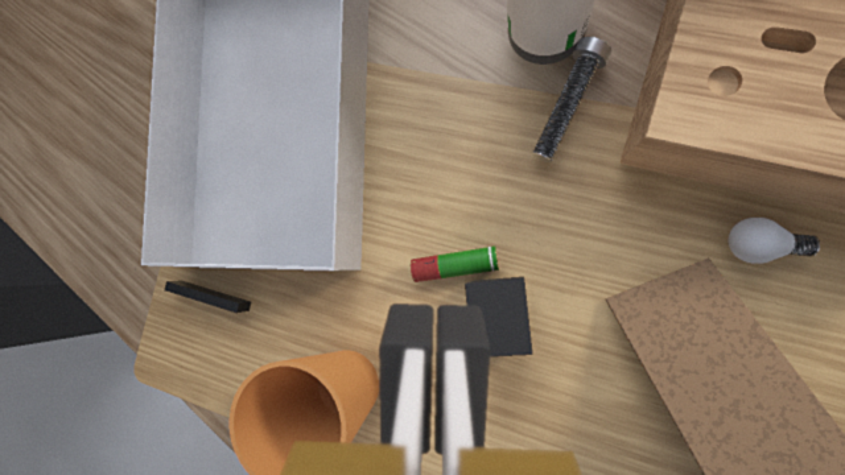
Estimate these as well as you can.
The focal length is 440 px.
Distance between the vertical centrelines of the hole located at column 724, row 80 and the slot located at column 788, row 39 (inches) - 1.5 inches
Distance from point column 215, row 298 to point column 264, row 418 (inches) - 4.7 inches
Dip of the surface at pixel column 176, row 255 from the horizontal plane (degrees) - 90 deg
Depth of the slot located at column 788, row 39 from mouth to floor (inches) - 0.6 inches
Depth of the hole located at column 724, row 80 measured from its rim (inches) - 0.2 inches
